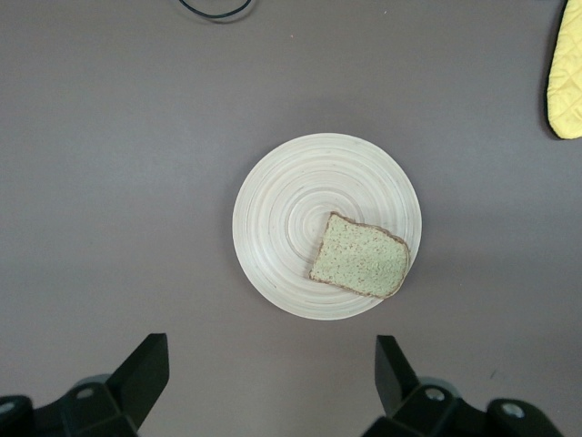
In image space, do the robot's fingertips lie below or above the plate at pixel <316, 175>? In the frame, the robot's fingertips are below the plate at pixel <316, 175>.
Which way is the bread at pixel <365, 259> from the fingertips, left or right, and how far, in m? About 0.124 m right, I think.
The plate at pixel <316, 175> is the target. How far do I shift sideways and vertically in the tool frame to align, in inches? Move the gripper 1.8 in right and 4.0 in up.
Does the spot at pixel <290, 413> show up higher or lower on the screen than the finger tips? The spot at pixel <290, 413> is lower in the picture.
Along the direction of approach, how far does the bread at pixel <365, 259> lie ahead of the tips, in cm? 40.3 cm forward.
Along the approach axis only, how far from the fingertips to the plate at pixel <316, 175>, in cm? It's 42.8 cm.
